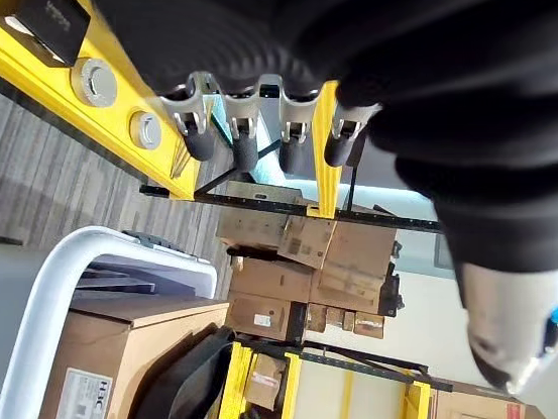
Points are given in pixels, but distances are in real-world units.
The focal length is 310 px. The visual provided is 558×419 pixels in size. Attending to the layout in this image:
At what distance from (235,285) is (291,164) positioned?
5.199 ft

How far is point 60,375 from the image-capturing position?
263 mm

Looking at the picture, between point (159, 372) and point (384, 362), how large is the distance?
197.7 centimetres

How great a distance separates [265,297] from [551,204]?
165.4 centimetres

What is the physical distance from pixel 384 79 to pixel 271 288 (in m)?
1.679

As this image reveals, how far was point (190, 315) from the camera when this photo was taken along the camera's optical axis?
399 millimetres

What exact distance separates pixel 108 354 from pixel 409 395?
6.382ft

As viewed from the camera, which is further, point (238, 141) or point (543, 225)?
point (238, 141)

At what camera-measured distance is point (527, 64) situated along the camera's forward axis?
0.069 meters

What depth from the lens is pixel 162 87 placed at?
0.116 meters

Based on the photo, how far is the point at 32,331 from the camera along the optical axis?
0.891ft

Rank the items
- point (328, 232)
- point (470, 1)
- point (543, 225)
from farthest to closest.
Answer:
point (328, 232) → point (543, 225) → point (470, 1)

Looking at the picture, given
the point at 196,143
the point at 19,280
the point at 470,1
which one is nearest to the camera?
the point at 470,1

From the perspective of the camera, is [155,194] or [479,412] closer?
[155,194]

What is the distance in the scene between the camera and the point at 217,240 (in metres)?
1.484

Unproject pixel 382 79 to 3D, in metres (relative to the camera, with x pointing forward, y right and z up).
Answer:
(0.067, 0.021, 0.026)

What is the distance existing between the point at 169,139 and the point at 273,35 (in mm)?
860

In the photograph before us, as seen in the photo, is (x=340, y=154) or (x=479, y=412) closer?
(x=340, y=154)

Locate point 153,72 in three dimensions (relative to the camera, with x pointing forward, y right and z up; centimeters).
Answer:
(10.4, -4.0, 4.4)

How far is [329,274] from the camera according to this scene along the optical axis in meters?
1.524

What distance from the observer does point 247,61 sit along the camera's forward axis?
0.079m

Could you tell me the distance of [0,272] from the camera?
29.4cm

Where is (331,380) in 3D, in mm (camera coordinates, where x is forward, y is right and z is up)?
(1819, 312, -1020)
